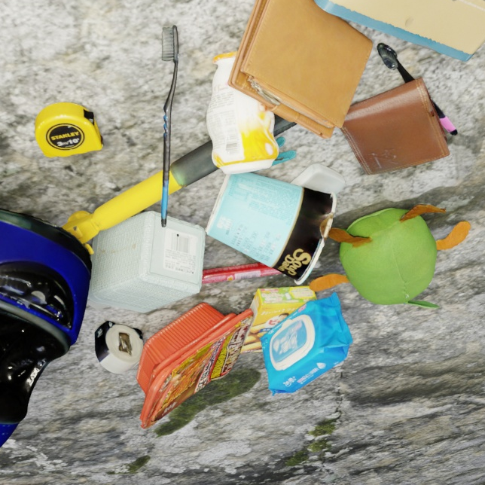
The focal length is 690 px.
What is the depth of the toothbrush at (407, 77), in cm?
73.5
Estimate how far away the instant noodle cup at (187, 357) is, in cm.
96.9
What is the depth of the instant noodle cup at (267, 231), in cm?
76.2
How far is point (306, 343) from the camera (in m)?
0.95
